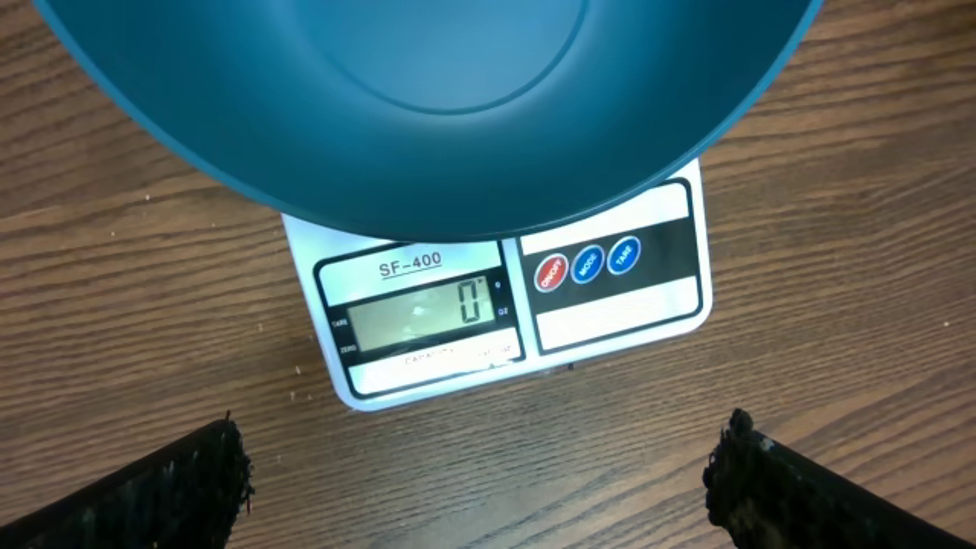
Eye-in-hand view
Q1. Figure out the three-component gripper-frame offset to the blue bowl seen at (432, 121). Tell me briefly.
A1. About 2.0 centimetres to the left, 4.5 centimetres up and 10.7 centimetres forward.

Q2. How far does the hand have to reach forward to get level with the white scale seen at (446, 317)? Tell me briefly.
A2. Roughly 9.0 centimetres ahead of the tips.

Q3. am i left of the white scale seen at (446, 317)
A3. nope

